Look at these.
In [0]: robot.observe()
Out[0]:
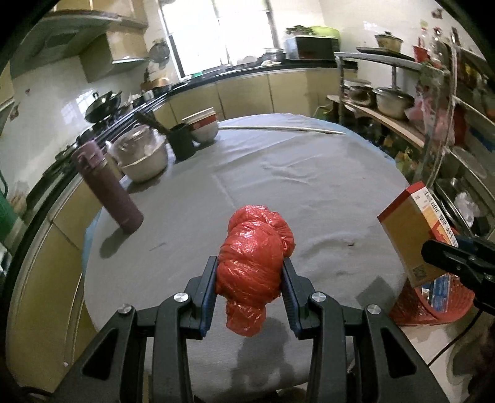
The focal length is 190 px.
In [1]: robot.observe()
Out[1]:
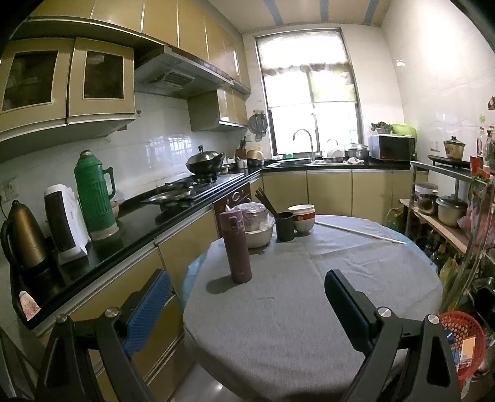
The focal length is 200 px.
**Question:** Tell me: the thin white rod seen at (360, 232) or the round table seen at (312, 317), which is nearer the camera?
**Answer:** The round table.

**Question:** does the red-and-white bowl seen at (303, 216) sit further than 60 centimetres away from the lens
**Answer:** Yes.

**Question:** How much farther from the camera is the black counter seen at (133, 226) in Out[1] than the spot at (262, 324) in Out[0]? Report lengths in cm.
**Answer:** 58.4 centimetres.

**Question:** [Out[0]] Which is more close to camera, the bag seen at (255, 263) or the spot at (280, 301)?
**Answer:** The bag seen at (255, 263).

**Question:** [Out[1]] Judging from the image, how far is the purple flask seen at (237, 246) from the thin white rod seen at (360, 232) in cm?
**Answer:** ~55.2 centimetres.

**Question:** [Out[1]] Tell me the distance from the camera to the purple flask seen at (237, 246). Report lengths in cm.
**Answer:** ~53.6 centimetres.

